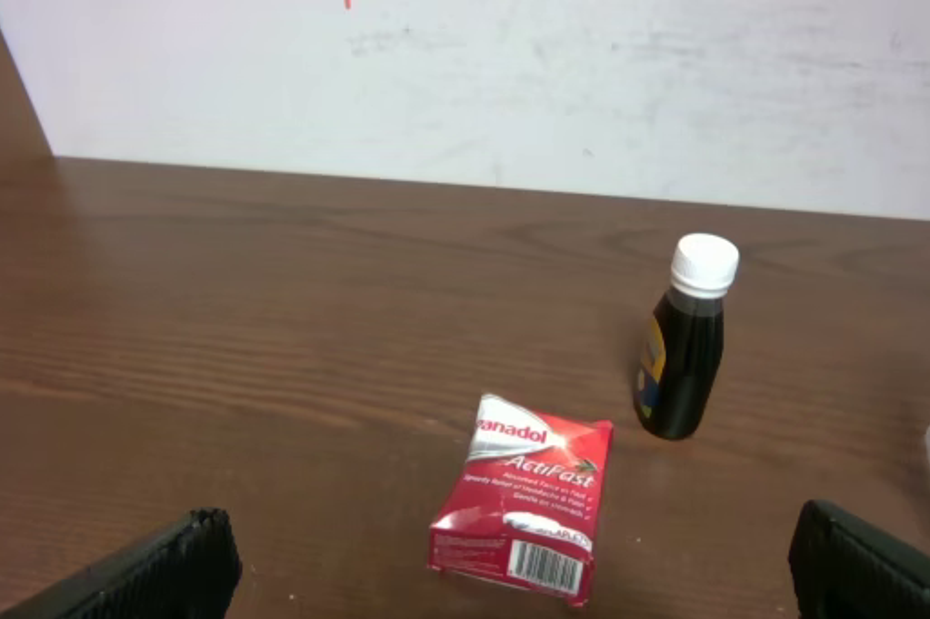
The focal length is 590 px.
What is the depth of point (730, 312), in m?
0.44
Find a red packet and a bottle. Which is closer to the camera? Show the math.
Red packet: pixel (523, 498), depth ≈ 24.9 cm
Bottle: pixel (686, 344), depth ≈ 28.9 cm
Compare the depths: 24.9 < 28.9
Closer: red packet
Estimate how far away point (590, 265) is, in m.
0.48
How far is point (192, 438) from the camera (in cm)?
31.9
